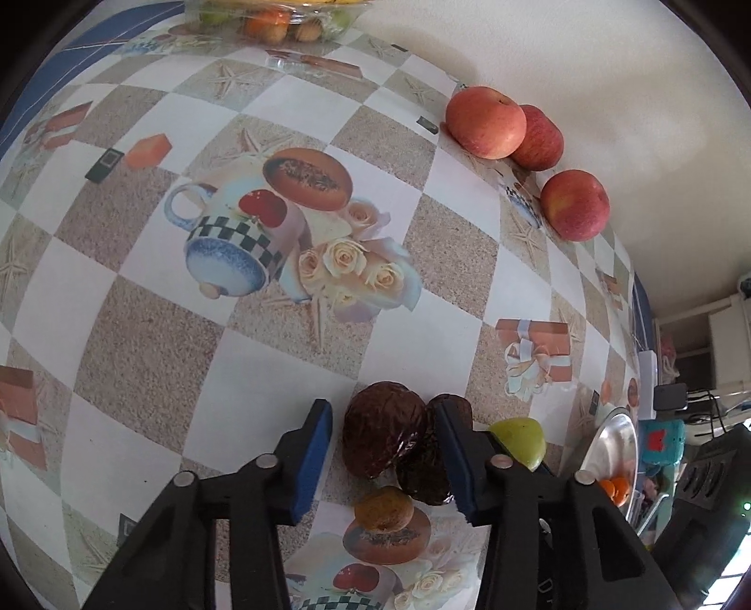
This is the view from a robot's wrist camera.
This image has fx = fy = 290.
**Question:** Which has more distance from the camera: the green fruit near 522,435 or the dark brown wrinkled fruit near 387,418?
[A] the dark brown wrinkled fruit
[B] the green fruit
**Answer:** [B]

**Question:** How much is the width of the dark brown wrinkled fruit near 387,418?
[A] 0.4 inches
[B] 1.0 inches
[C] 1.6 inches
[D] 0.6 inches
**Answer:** [C]

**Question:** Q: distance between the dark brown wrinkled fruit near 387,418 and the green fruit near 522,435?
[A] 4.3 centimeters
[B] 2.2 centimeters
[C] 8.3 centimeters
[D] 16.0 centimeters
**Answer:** [C]

